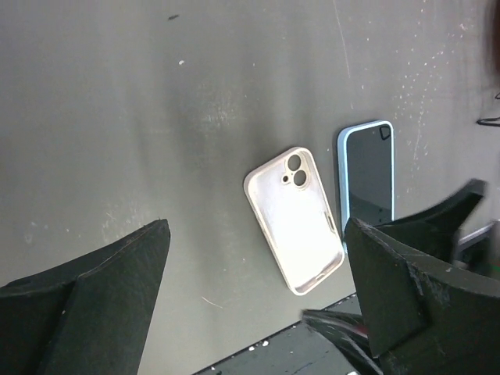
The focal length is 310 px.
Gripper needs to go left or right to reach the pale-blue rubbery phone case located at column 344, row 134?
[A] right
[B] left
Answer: A
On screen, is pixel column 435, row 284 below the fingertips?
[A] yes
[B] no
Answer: A
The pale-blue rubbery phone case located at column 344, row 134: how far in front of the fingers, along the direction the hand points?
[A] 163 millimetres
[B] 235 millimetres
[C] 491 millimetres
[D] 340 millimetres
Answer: A
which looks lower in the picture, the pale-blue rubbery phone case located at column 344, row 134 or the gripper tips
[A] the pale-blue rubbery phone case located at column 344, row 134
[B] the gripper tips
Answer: B
